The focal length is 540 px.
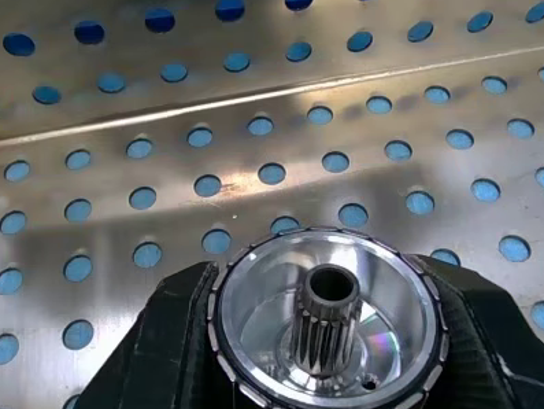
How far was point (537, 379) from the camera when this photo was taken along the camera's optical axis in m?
0.064

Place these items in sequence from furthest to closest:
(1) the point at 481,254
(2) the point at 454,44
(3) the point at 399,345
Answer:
(2) the point at 454,44 → (1) the point at 481,254 → (3) the point at 399,345

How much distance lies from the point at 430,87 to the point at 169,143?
0.223 ft

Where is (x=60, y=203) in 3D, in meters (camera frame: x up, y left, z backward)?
(0.000, 0.049, -0.123)

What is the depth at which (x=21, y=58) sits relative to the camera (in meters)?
0.116

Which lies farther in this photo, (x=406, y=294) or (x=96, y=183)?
(x=96, y=183)

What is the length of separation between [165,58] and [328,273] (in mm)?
72

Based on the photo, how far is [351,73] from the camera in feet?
0.462

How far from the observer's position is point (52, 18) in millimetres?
110

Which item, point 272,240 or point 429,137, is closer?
point 272,240

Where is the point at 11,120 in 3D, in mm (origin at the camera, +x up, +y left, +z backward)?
(20, 63, -129)

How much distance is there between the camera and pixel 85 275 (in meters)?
0.113

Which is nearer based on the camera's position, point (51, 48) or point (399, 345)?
point (399, 345)

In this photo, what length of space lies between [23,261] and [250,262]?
0.060m

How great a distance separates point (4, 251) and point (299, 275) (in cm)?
7.0

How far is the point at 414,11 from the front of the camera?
0.130m

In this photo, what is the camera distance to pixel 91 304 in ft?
0.358

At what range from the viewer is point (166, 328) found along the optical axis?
7.3 centimetres

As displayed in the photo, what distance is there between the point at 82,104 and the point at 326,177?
61 millimetres

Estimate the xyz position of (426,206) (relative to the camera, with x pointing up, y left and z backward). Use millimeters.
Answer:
(-1, -34, -121)

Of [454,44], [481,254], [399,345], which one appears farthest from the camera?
[454,44]

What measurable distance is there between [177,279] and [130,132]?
6.0cm

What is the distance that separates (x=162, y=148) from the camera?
13.1cm
